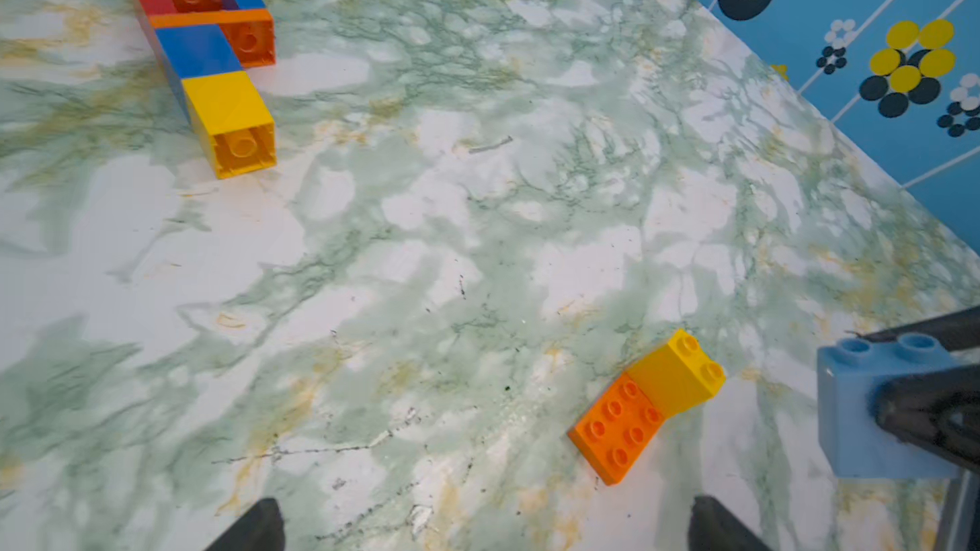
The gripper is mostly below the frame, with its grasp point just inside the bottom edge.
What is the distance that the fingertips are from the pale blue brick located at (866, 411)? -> 0.134 m
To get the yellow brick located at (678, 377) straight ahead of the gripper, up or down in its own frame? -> down
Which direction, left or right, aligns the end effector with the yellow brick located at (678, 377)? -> right
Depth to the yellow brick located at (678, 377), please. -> 0.231 m
